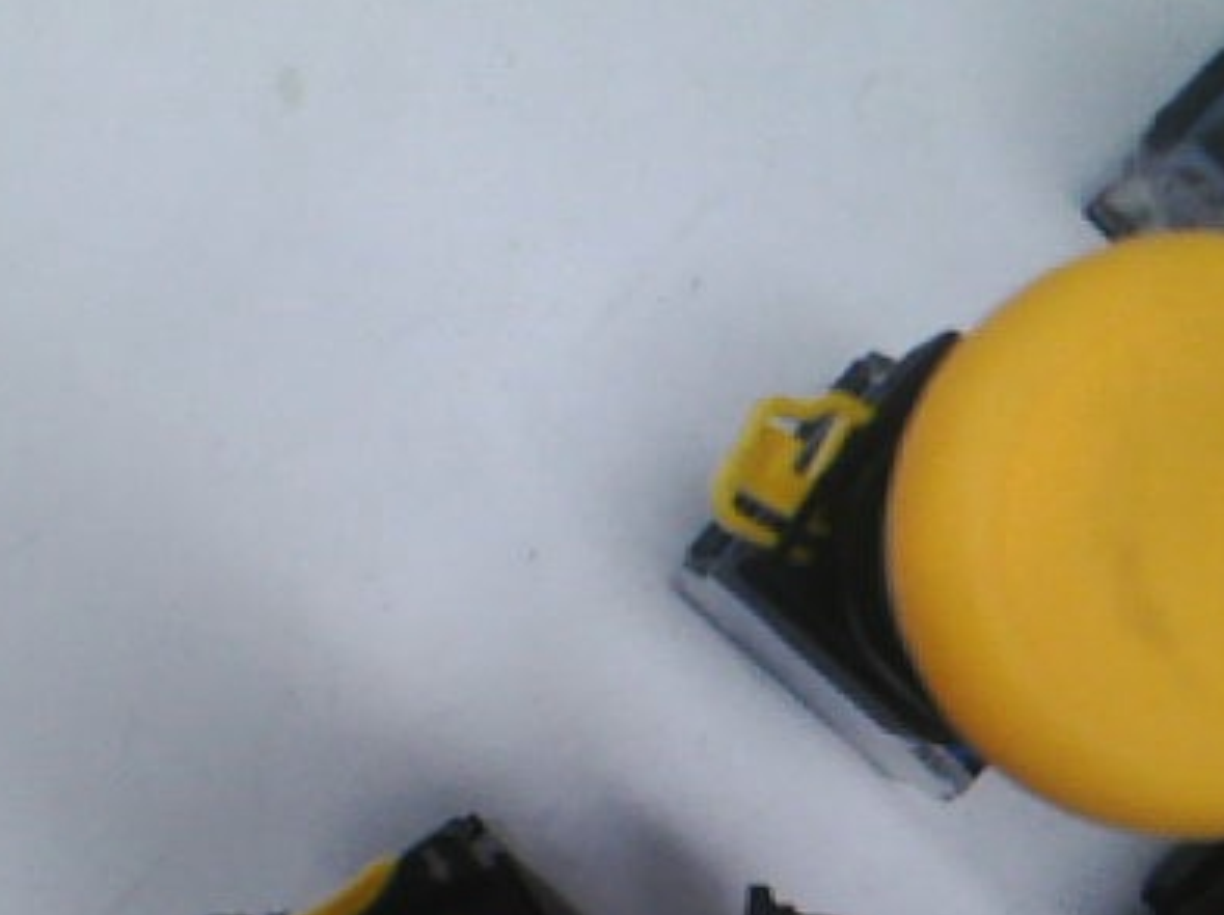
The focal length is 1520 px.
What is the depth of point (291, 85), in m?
0.17
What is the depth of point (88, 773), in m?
0.17
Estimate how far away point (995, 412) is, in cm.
9.6
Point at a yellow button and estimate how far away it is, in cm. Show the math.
Position in the image: (1197, 490)
Edge pixels: (1192, 234), (1192, 835)
Apparent size = 835 - 234 = 601 px
Real size ~ 3.8 cm
Distance from the camera = focal length * real size / apparent size = 1520 * 3.8 / 601 = 9.6 cm
